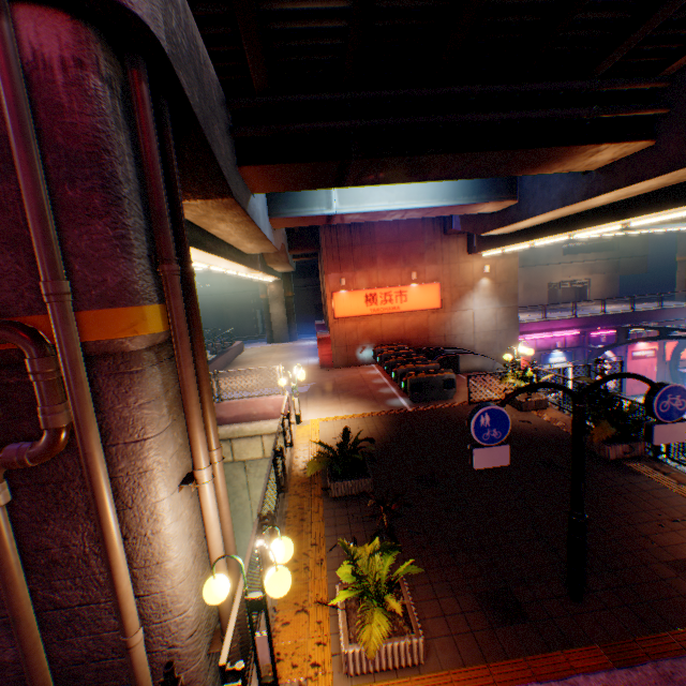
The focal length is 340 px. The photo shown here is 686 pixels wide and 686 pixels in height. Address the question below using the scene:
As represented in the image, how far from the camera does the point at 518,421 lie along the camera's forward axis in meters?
11.5

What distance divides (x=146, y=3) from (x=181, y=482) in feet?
17.5

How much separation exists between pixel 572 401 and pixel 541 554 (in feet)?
10.5

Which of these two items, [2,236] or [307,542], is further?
[307,542]

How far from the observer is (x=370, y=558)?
513cm

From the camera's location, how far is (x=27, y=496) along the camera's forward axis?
3.88 meters

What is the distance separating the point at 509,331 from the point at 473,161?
1636cm

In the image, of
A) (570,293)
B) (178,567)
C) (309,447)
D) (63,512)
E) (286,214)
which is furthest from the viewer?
(570,293)

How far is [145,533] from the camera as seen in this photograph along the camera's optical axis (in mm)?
4082

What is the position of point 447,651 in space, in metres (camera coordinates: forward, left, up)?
(4.60, -1.40, -4.13)

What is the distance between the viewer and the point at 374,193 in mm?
12891

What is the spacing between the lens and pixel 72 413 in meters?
3.48

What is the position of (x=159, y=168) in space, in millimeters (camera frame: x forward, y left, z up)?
(3926, 2104, 1994)

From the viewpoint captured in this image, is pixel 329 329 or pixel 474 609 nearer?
pixel 474 609

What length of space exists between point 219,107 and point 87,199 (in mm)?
3846

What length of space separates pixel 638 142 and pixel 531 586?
981 centimetres

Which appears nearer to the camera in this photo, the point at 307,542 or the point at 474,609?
the point at 474,609

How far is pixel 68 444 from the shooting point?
383 cm

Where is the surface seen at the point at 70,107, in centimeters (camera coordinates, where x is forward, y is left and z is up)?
(332, 264, 228)

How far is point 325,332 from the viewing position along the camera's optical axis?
23172 millimetres

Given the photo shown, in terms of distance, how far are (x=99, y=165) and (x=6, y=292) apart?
1.59 m

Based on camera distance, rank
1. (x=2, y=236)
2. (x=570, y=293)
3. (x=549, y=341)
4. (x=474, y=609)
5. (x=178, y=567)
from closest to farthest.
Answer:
(x=2, y=236) → (x=178, y=567) → (x=474, y=609) → (x=549, y=341) → (x=570, y=293)

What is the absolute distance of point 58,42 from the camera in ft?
10.6
